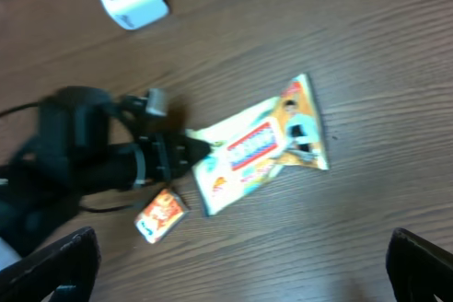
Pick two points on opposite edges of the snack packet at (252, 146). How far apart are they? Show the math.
Real size ≈ 20.7 cm
Endpoints: (193, 171), (319, 119)
Apparent size = √((319 − 193)² + (171 − 119)²) = 136 px
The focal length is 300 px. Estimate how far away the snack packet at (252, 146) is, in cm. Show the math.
Distance = focal length × real size / apparent size = 300 × 20.7 / 136 = 45.7 cm
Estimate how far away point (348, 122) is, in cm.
43.1
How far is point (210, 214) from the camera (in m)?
0.470
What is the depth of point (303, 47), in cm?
45.6
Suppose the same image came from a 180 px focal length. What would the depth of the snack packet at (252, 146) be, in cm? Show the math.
Distance = focal length × real size / apparent size = 180 × 20.7 / 136 = 27.4 cm
